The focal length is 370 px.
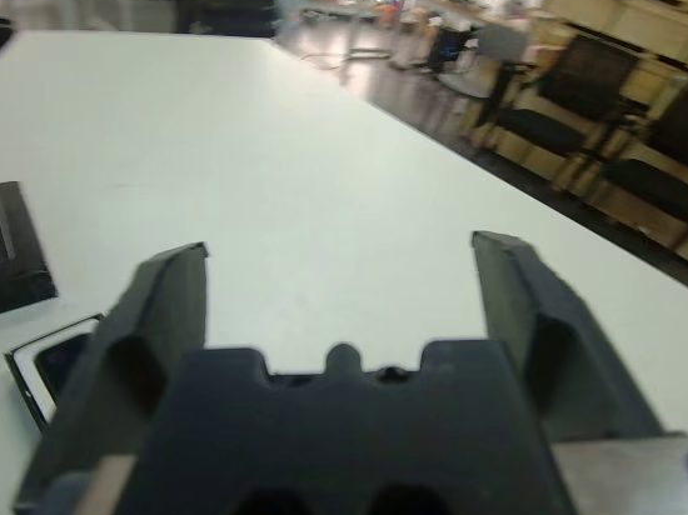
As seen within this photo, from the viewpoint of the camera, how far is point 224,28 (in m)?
2.29

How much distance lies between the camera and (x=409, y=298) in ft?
1.10

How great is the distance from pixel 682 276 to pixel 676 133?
0.80m

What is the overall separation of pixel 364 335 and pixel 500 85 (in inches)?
96.45

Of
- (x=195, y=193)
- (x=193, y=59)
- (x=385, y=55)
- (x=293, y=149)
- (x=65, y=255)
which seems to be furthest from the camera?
(x=385, y=55)

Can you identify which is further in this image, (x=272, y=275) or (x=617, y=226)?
(x=617, y=226)

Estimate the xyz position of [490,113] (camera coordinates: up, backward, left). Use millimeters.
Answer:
(933, -2388, -949)

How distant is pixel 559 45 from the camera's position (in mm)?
2404

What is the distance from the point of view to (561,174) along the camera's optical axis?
8.015 feet

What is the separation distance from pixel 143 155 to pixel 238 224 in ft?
0.49

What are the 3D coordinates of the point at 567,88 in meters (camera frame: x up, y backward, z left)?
(1.048, -2.269, -1.380)

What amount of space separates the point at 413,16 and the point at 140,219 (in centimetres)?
517.0

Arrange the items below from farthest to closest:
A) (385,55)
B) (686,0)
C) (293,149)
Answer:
(385,55)
(686,0)
(293,149)

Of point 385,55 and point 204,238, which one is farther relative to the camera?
point 385,55

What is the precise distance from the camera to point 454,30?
12.200 feet

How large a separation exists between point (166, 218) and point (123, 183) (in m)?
0.07

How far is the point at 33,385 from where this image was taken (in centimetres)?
18.4

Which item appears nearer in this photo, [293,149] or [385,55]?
[293,149]

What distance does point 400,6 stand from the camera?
4.43 meters

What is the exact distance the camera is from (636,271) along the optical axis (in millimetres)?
464

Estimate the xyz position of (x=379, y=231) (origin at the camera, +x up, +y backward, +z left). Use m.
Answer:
(0.028, -0.408, -0.039)

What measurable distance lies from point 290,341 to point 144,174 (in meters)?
0.25

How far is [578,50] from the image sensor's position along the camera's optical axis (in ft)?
7.21
